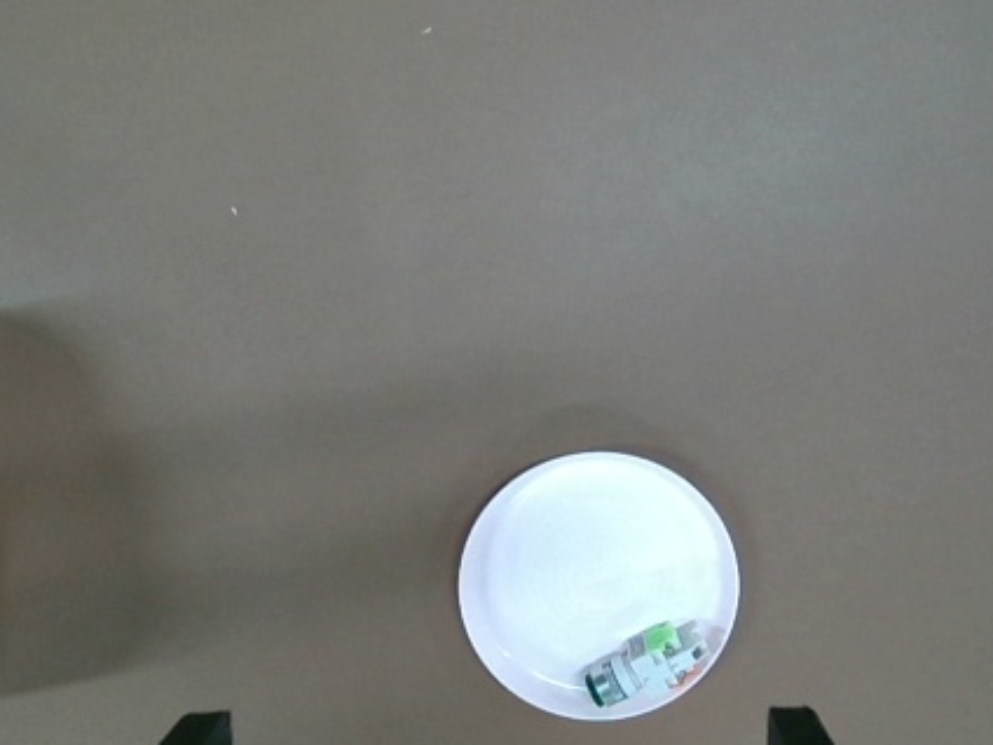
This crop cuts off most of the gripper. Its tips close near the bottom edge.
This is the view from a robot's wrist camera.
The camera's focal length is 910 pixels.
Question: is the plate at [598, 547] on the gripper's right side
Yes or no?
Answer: Yes

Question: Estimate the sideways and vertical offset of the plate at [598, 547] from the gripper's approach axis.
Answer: Right by 4.0 cm and down by 9.1 cm

